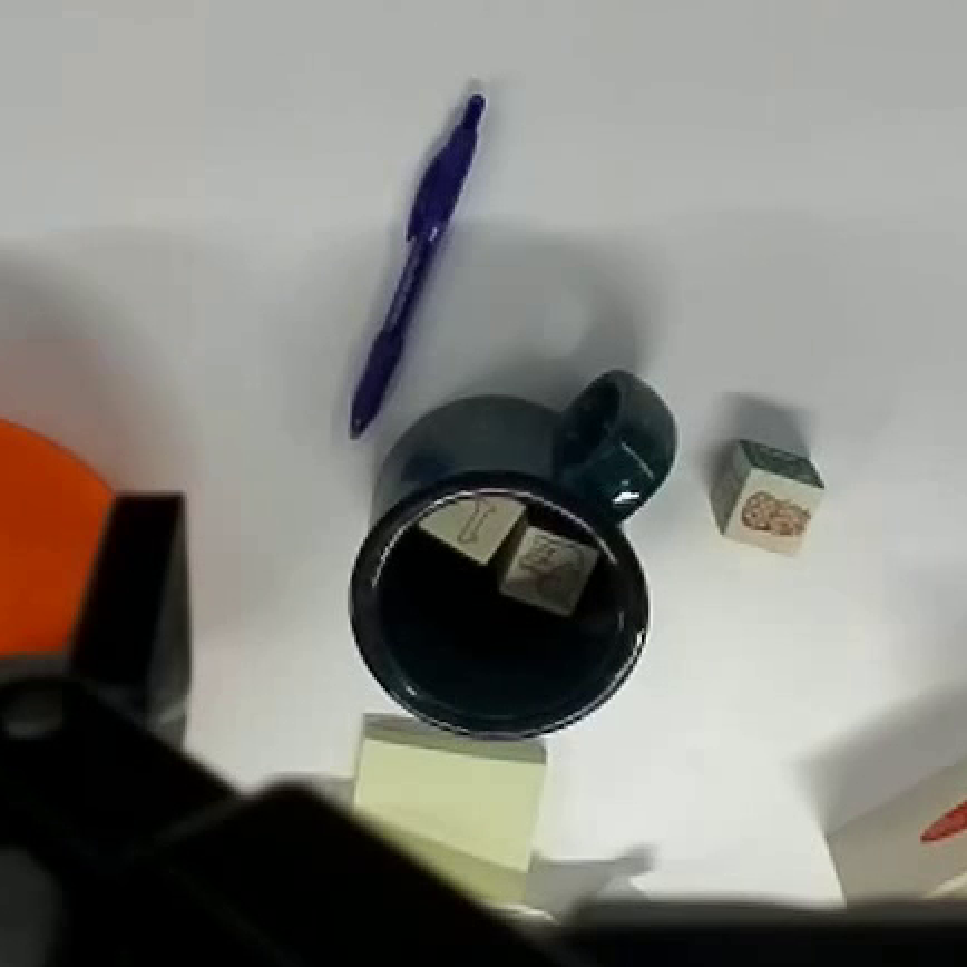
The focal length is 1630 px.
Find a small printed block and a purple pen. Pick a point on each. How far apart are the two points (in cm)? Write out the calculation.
Small printed block: pixel (772, 497), depth ~ 61.2 cm
Purple pen: pixel (419, 264), depth ~ 61.9 cm
Difference across the image ~ 15.8 cm
Depth difference = 61.9 - 61.2 = 0.7 cm
Total distance = sqrt(difference across the image**2 + depth difference**2) = sqrt(15.8**2 + 0.7**2) = 15.8 cm
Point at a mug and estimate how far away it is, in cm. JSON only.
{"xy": [500, 636], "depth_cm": 62.3}
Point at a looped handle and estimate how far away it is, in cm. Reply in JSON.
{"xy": [620, 440], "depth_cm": 58.4}
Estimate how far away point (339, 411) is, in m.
0.646
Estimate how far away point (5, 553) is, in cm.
67.3
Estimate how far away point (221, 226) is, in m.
0.625
